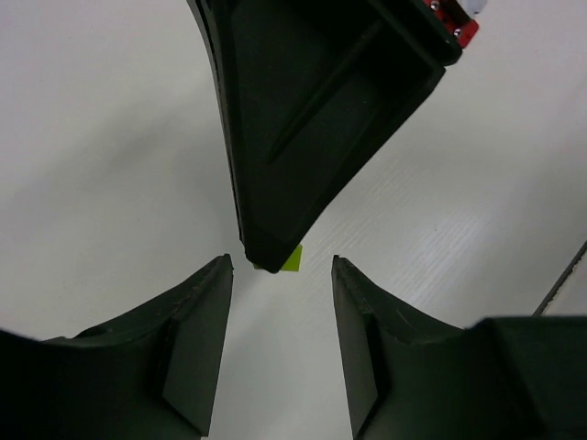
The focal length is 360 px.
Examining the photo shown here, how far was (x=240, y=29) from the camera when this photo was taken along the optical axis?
0.301ft

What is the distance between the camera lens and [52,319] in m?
0.27

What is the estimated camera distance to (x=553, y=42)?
1.261ft

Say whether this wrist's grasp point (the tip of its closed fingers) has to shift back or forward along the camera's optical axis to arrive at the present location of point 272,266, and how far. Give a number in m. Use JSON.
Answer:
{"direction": "back", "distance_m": 0.036}

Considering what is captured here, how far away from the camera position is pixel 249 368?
0.29 m

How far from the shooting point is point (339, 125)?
0.11 meters

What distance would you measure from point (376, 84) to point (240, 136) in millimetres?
43

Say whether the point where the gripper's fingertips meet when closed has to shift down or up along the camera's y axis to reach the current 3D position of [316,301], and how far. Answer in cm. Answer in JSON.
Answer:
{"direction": "down", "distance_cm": 5.0}

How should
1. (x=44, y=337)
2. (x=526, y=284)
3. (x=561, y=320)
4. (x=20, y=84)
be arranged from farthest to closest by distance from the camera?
(x=526, y=284), (x=20, y=84), (x=44, y=337), (x=561, y=320)

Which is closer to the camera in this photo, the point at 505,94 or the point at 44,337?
the point at 44,337

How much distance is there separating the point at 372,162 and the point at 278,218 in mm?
241

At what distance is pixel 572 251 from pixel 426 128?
0.19 meters

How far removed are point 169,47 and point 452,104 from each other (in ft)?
0.89

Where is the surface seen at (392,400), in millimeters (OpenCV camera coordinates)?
(17, 32, 63)

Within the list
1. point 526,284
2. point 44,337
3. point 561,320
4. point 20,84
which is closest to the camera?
point 561,320

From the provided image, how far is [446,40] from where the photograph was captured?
93 millimetres

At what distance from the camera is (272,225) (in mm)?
109

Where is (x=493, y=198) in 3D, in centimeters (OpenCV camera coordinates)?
(19.1, -2.1, 34.7)

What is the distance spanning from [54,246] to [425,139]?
0.33 metres

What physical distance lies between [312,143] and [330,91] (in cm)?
1.5

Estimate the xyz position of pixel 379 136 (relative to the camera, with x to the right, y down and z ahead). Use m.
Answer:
(0.024, -0.025, 0.105)

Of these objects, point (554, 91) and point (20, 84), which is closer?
point (20, 84)

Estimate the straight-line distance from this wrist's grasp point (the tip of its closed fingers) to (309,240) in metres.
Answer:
0.16

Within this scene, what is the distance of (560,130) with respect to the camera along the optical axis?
371mm

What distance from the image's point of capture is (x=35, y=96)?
0.949 feet

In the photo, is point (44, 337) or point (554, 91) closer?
point (44, 337)

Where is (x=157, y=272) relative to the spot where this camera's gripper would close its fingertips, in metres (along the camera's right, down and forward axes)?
(-0.105, 0.023, 0.138)
